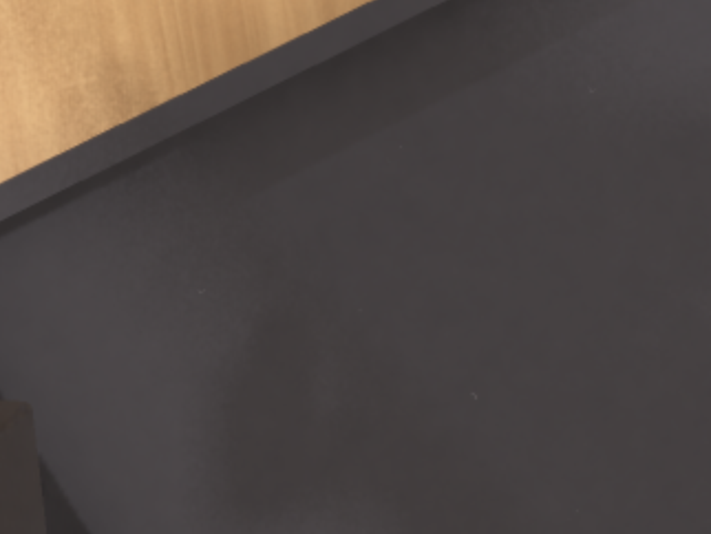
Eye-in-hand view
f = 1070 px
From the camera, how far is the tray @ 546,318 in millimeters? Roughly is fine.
About 240 millimeters
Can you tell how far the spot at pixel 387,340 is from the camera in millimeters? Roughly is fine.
About 237 millimeters
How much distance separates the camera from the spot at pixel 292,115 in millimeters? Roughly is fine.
About 226 millimeters
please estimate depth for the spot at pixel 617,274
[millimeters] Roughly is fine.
About 240 millimeters
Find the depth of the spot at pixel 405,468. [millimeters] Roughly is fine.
About 243 millimeters
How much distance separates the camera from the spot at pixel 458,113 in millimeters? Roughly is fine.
About 230 millimeters
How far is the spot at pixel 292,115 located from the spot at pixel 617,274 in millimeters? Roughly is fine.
About 81 millimeters
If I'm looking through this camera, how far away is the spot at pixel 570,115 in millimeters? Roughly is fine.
About 232 millimeters
